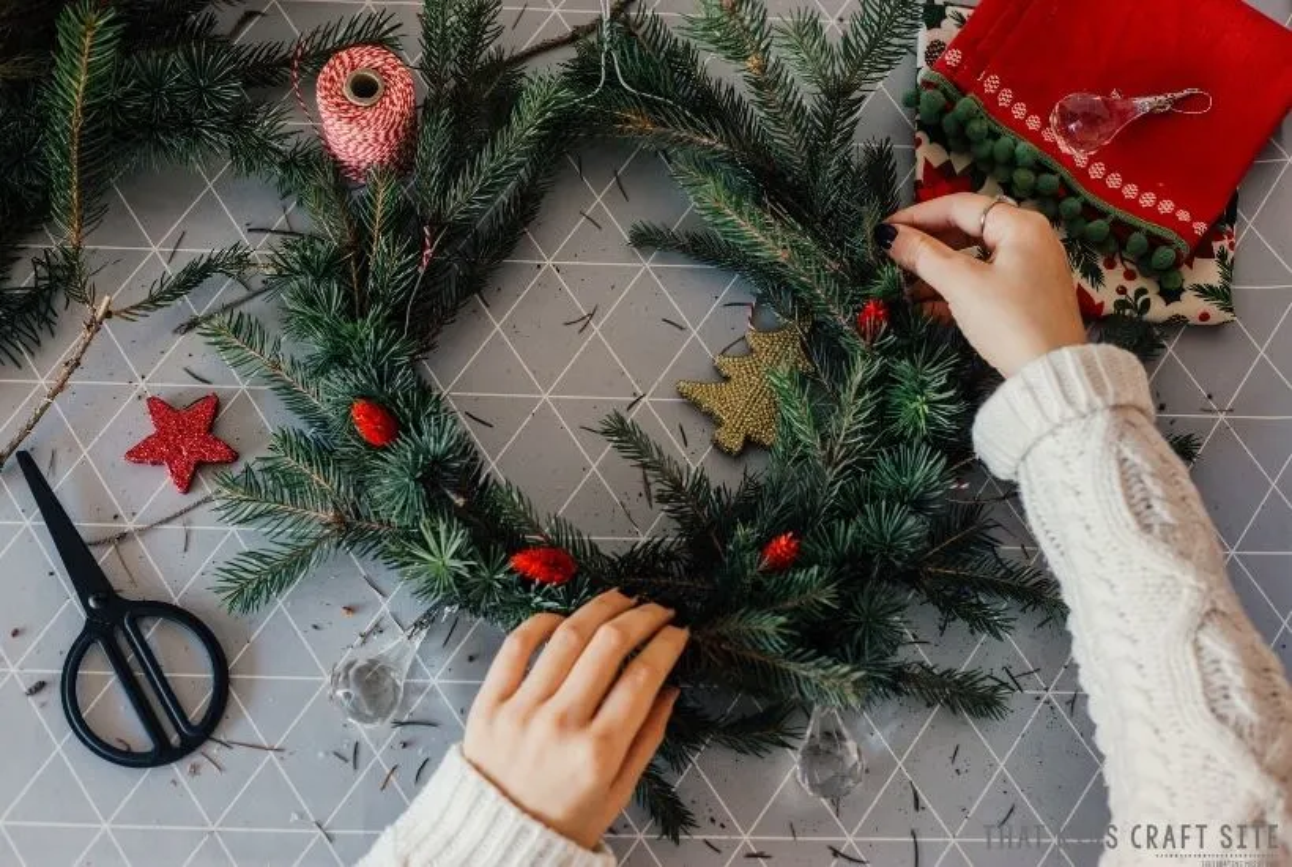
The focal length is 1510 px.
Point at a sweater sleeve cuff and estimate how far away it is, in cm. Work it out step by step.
Location: (1056, 401)
Edge pixels: (974, 442), (1138, 360)
Span in the image = √((1138 − 974)² + (442 − 360)²) = 183 px
Physical span ≈ 9.4 cm
Distance from the camera = focal length × physical span ÷ span in the image = 1510 × 9.4 ÷ 183 = 77.6 cm
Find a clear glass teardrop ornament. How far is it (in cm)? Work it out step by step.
Location: (1110, 117)
Edge pixels: (1050, 130), (1207, 93)
Span in the image = √((1207 − 1050)² + (130 − 93)²) = 161 px
Physical span ≈ 9.8 cm
Distance from the camera = focal length × physical span ÷ span in the image = 1510 × 9.8 ÷ 161 = 91.9 cm
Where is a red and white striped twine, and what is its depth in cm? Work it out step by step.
Location: (367, 120)
Edge pixels: (360, 46), (366, 175)
Span in the image = √((366 − 360)² + (175 − 46)²) = 129 px
Physical span ≈ 7.3 cm
Distance from the camera = focal length × physical span ÷ span in the image = 1510 × 7.3 ÷ 129 = 85.4 cm
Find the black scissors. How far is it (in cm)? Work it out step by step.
Location: (109, 640)
Edge pixels: (21, 451), (181, 757)
Span in the image = √((181 − 21)² + (757 − 451)²) = 345 px
Physical span ≈ 19.5 cm
Distance from the camera = focal length × physical span ÷ span in the image = 1510 × 19.5 ÷ 345 = 85.3 cm
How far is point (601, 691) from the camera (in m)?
0.757
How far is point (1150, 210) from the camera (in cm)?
93.0
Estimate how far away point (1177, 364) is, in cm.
94.1
